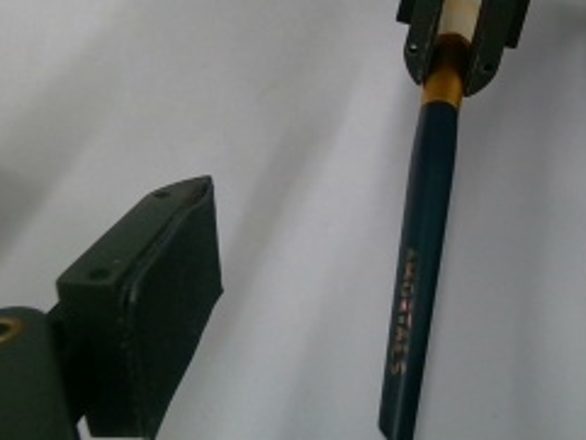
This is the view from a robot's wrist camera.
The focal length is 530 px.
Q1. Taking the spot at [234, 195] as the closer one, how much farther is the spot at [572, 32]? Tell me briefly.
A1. Roughly 85mm.

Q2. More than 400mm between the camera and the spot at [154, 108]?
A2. no

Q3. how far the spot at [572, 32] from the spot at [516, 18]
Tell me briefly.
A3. About 205mm.

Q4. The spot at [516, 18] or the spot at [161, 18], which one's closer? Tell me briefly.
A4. The spot at [516, 18], by the look of it.

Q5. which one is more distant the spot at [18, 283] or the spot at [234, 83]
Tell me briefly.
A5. The farther one is the spot at [234, 83].

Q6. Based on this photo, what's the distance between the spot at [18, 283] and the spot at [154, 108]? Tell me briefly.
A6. 97mm

